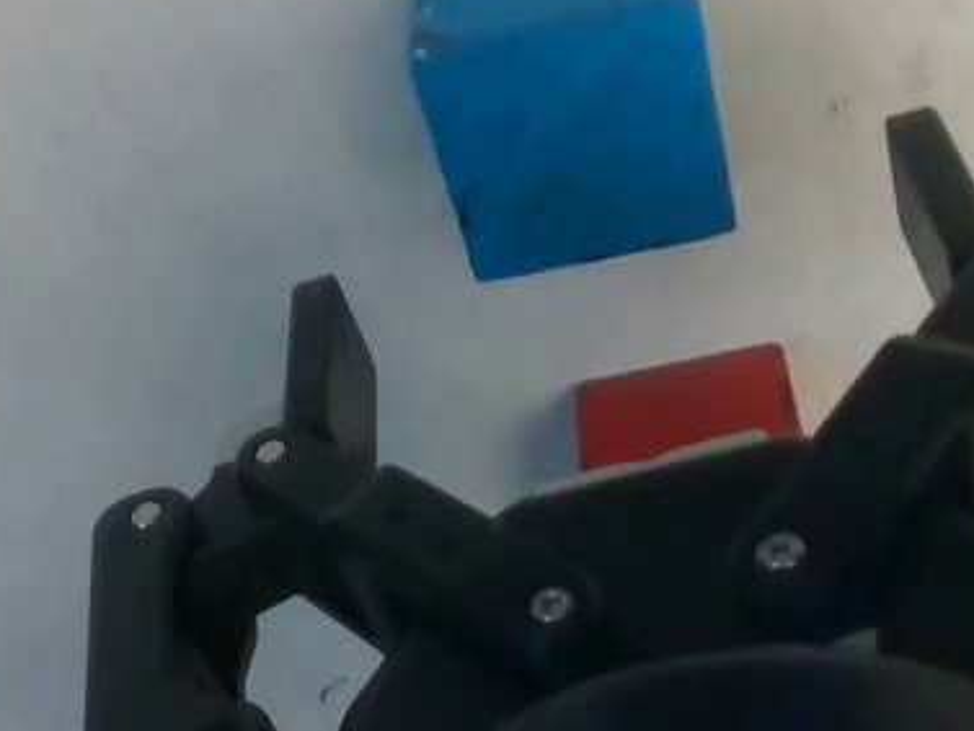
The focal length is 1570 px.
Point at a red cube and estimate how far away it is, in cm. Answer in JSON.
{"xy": [685, 409], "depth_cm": 35.7}
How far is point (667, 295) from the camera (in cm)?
35.6
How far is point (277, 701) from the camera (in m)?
0.458
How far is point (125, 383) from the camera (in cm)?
37.8
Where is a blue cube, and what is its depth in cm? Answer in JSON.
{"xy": [574, 71], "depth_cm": 26.1}
